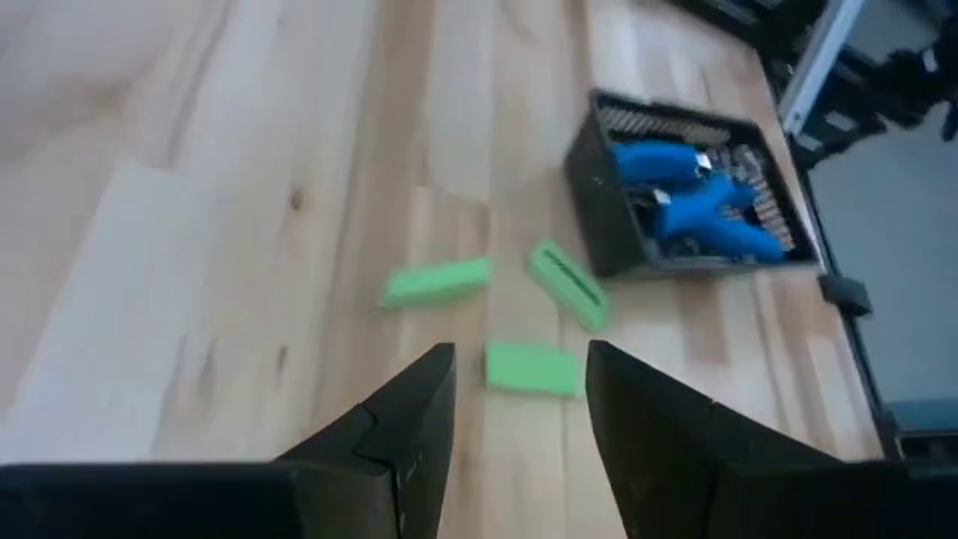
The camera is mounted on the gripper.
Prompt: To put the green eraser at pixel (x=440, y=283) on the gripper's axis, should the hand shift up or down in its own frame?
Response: You'd move down.

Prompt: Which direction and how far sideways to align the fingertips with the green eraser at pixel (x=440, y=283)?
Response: About 3.1 centimetres to the left, I think.

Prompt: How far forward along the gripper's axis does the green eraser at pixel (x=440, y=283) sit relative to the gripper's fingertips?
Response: I'd say 12.6 centimetres.

